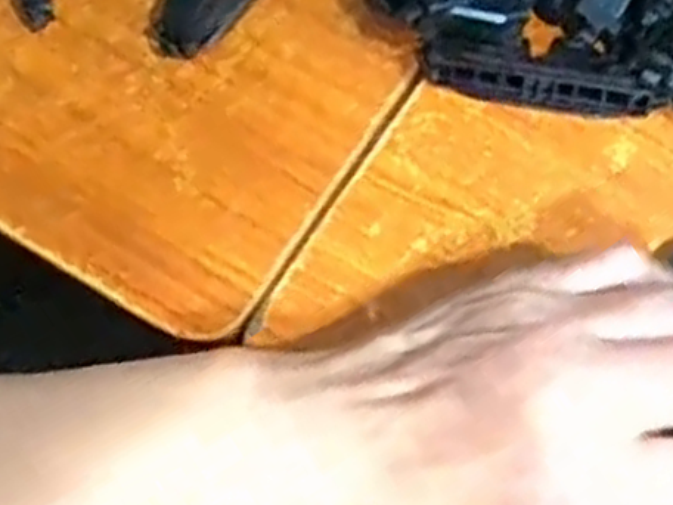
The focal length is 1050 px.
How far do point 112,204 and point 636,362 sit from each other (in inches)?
7.38

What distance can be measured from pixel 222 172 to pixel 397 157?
59 mm

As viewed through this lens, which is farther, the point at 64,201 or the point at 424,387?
the point at 64,201

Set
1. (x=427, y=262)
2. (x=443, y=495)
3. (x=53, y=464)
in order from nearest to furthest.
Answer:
(x=443, y=495), (x=53, y=464), (x=427, y=262)

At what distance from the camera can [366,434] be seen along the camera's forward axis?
0.275 m

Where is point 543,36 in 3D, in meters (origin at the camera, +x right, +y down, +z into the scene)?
(0.072, -0.075, 0.365)

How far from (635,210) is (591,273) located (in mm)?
67

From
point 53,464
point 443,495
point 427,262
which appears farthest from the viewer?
point 427,262

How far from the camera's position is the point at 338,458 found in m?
0.276

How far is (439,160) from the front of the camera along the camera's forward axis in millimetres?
356

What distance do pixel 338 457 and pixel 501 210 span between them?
11.1 cm

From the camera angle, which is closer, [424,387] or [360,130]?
[424,387]

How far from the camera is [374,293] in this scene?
1.122 feet

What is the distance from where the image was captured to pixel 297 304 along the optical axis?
342 mm

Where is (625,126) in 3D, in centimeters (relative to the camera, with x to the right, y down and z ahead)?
(9.7, -4.3, 34.9)

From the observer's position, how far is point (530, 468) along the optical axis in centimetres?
25.1

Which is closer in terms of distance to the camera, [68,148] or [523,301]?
[523,301]

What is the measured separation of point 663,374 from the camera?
10.23 inches

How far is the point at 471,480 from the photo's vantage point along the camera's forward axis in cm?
25.6

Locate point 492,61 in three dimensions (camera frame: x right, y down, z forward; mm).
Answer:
(52, -63, 350)

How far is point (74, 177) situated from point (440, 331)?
0.150 meters

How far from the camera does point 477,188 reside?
35.1 cm

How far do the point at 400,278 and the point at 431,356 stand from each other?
0.212ft
